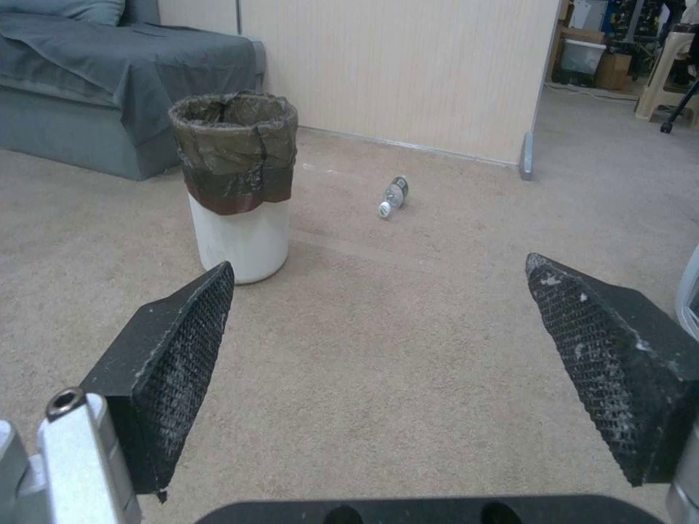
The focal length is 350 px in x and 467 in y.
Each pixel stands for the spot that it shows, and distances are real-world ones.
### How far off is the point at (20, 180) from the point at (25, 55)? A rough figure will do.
Around 26 cm.

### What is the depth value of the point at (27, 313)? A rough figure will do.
Around 64 cm.

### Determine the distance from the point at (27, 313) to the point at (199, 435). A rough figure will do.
Around 43 cm.

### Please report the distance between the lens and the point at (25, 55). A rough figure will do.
Around 100 cm.

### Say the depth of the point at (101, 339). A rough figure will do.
Around 60 cm.

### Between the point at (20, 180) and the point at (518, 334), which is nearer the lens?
The point at (518, 334).

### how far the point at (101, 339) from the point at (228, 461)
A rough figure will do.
Around 33 cm.

